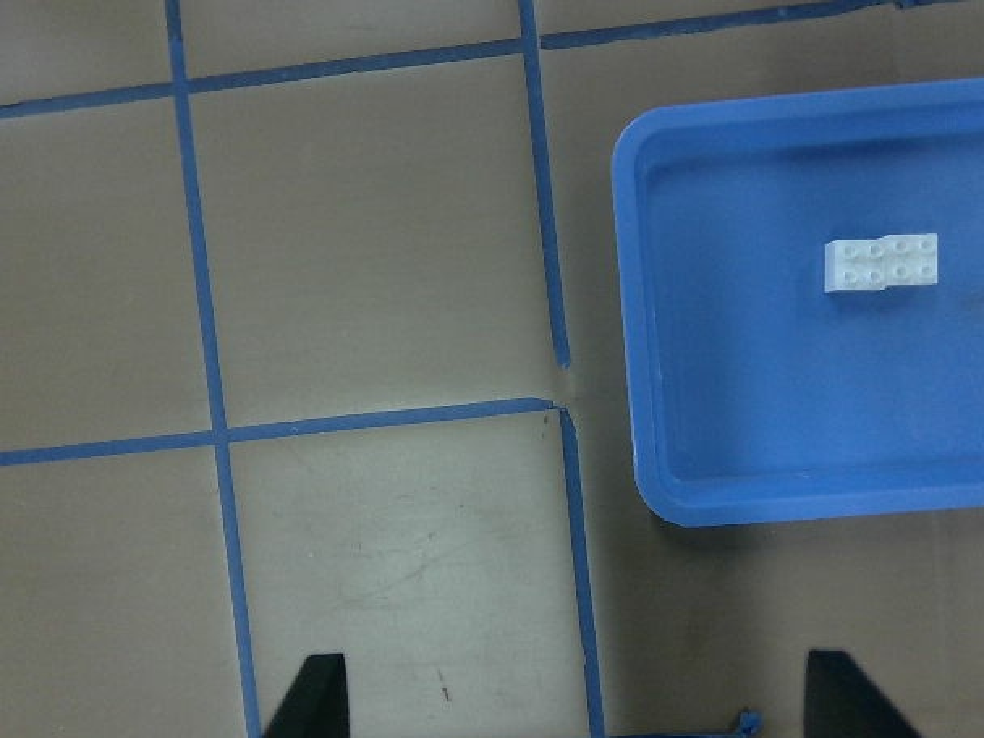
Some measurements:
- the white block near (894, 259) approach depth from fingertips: 13.0 inches
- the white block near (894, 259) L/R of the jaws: right
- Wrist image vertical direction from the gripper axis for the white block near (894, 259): up
